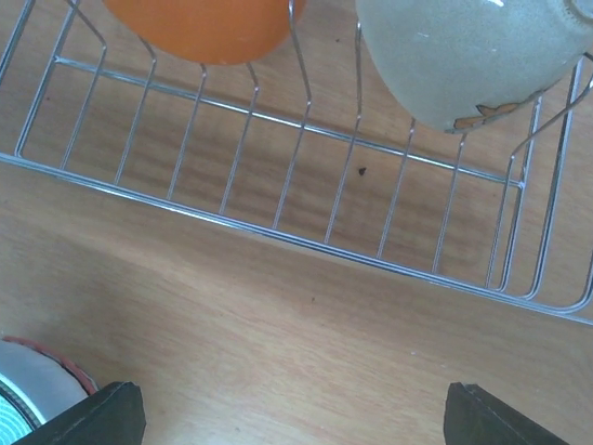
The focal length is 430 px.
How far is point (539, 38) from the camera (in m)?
0.16
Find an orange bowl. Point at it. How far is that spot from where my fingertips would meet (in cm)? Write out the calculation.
Where the fingertips would meet: pixel (295, 407), depth ≈ 9.5 cm
Orange bowl: pixel (205, 31), depth ≈ 18.6 cm
Ahead = object depth − fingertip depth = 18.6 − 9.5 = 9.1 cm
Right of the fingertips ≈ -3.9 cm
Down from the fingertips ≈ -13.3 cm
Straight-line distance = √(ahead² + right² + down²) = √(9.1² + (-3.9)² + (-13.3)²) = 16.6 cm
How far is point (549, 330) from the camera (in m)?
0.25
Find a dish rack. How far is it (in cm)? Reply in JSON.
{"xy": [508, 184], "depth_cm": 26.4}
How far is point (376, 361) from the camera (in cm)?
24.8
